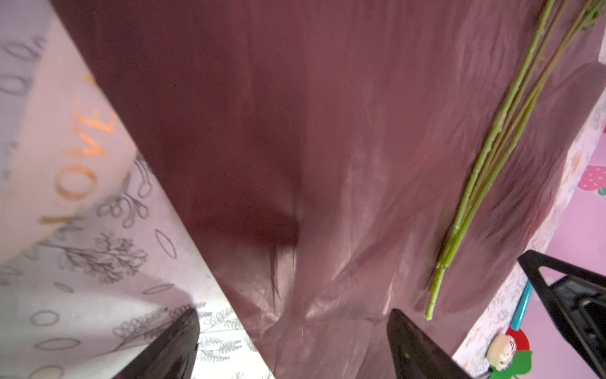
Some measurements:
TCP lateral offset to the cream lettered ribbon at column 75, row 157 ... left 0.07 m
